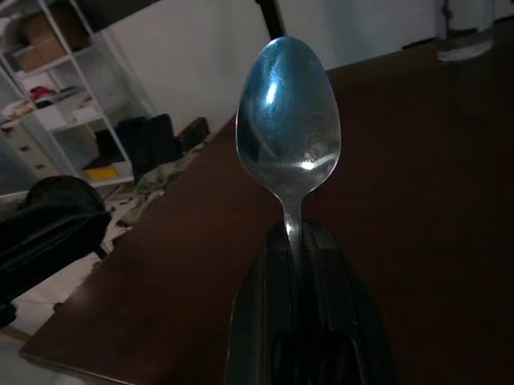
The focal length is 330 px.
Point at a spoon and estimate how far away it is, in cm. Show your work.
Location: (288, 132)
Opposite edges: (240, 160), (336, 160)
Apparent size = 336 - 240 = 96 px
Real size ~ 3.7 cm
Depth = focal length * real size / apparent size = 330 * 3.7 / 96 = 12.7 cm
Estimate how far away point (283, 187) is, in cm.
11.7
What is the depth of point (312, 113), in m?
0.124
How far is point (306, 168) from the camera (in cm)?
11.9
